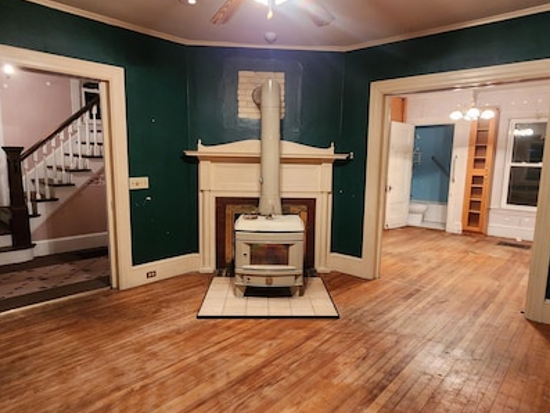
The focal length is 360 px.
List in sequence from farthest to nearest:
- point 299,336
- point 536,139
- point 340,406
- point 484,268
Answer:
point 536,139 > point 484,268 > point 299,336 > point 340,406

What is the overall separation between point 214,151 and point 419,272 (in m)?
2.79

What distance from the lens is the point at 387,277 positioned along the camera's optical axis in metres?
4.08

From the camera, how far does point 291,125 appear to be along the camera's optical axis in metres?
4.06

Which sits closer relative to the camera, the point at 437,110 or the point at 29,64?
the point at 29,64

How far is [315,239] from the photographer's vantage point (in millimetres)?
4215

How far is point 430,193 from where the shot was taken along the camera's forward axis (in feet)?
24.2

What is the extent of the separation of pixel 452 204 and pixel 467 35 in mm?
4265

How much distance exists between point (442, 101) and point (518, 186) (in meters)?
2.05

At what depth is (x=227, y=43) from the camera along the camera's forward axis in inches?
153

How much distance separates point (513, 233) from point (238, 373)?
6.02m

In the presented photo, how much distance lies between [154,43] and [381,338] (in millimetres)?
3440

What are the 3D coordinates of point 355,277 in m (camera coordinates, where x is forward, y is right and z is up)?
(4.05, 0.91, -0.81)

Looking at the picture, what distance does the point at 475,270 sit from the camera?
439 cm

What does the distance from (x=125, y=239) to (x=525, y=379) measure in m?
3.42

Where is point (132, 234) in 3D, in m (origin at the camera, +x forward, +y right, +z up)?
(3.66, -1.44, -0.29)

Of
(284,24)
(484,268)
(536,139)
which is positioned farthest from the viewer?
(536,139)

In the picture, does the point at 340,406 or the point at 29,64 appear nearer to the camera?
the point at 340,406

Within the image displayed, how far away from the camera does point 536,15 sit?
2.85m

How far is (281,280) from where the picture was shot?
10.8 ft

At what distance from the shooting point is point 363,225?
4.01 meters

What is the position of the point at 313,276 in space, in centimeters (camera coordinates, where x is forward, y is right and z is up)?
(406, 44, -80)

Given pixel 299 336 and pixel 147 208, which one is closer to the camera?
pixel 299 336
